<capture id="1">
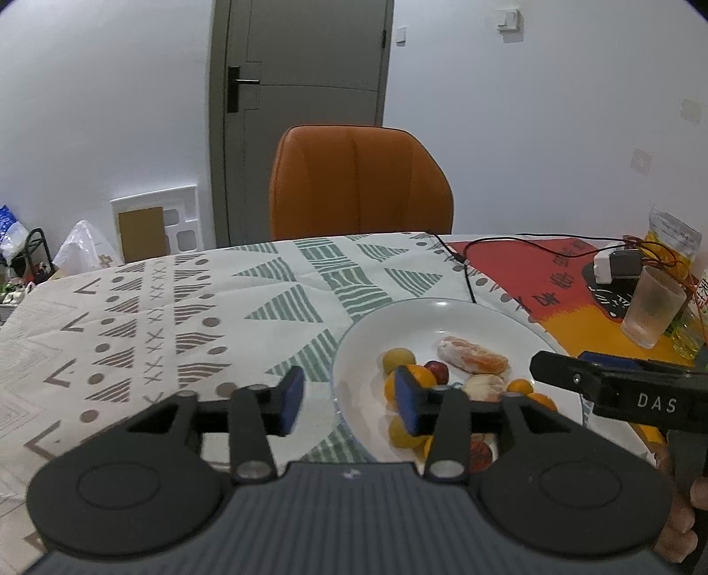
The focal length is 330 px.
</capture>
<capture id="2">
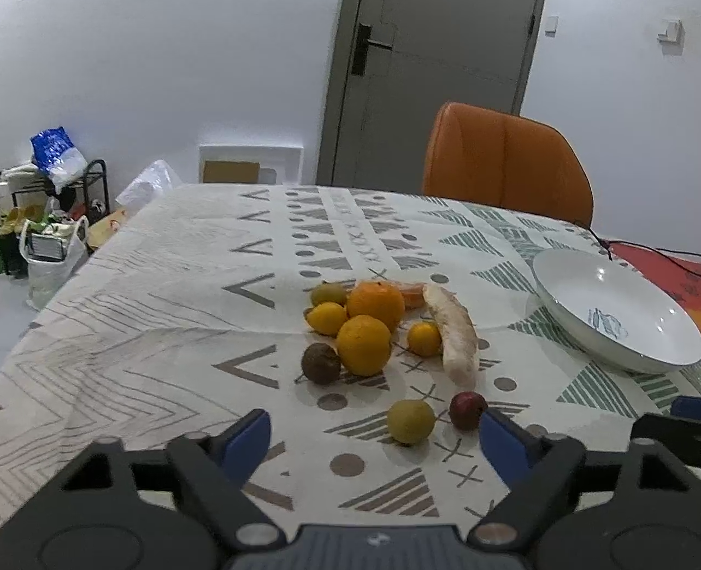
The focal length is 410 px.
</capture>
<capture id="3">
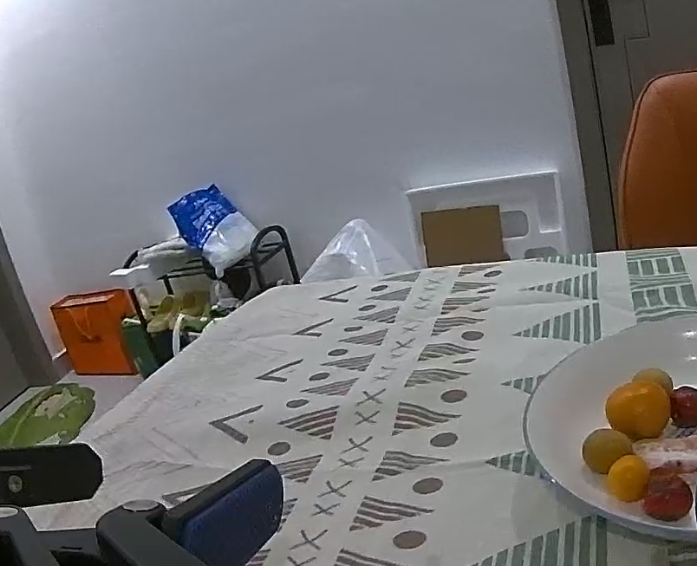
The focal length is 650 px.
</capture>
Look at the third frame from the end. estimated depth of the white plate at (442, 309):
303 millimeters.
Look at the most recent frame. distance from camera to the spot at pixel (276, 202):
2157 millimeters.
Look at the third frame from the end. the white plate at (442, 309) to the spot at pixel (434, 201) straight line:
545 millimeters.
